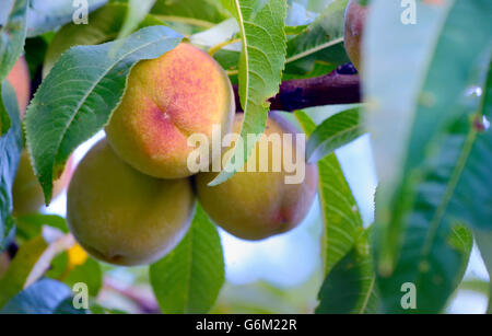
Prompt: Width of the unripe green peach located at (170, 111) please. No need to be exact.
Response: I'd estimate 6 centimeters.

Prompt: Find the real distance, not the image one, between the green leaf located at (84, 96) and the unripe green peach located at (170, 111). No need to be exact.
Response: They're about 4 centimeters apart.

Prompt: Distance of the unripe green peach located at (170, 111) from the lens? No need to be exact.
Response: It's about 42 centimeters away.

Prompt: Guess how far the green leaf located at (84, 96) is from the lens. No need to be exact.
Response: I'd say 40 centimeters.

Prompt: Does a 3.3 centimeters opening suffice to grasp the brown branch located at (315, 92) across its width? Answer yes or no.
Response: yes

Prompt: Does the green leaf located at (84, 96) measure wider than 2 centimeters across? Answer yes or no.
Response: yes

